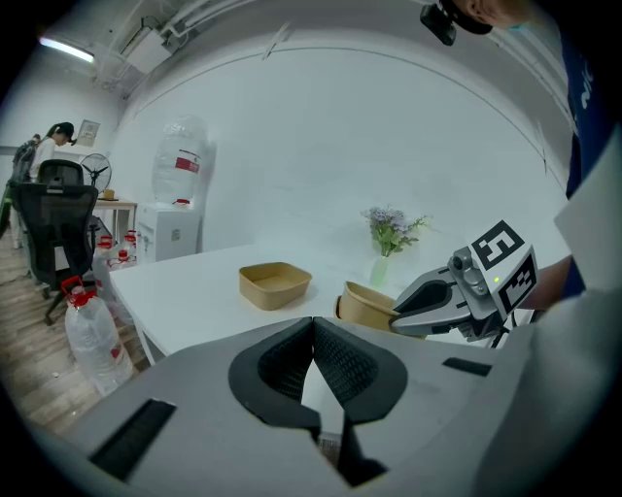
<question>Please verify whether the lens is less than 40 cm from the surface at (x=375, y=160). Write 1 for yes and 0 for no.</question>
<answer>0</answer>
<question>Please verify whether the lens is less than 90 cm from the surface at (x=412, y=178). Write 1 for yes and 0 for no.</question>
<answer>1</answer>
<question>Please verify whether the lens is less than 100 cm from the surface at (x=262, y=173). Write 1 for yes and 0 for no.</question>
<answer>1</answer>
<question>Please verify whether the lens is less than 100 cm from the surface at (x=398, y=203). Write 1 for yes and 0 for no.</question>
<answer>1</answer>
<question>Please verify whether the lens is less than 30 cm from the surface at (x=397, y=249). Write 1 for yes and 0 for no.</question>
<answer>0</answer>
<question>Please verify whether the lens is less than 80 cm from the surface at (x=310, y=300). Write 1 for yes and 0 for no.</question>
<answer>1</answer>
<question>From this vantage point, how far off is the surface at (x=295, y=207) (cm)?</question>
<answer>68.2 cm</answer>
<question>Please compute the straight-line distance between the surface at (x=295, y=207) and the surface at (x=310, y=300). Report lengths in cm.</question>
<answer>47.1 cm</answer>
